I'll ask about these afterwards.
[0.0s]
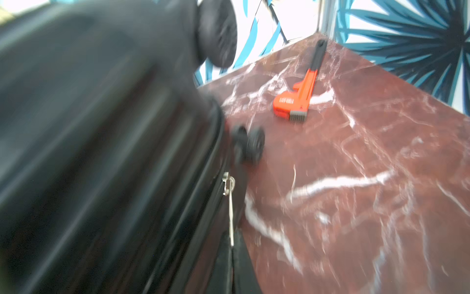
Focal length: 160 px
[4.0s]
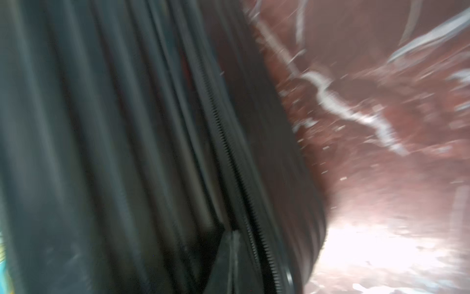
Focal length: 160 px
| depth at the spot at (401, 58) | 13.2 centimeters |
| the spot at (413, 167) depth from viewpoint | 13.5 centimeters |
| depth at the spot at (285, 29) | 19.2 centimeters |
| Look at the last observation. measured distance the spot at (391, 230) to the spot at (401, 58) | 13.9 centimeters |
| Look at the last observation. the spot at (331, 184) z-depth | 17.9 centimeters |
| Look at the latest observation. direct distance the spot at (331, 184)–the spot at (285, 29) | 17.2 centimeters |
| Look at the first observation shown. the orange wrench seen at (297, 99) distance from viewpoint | 28.4 centimeters |
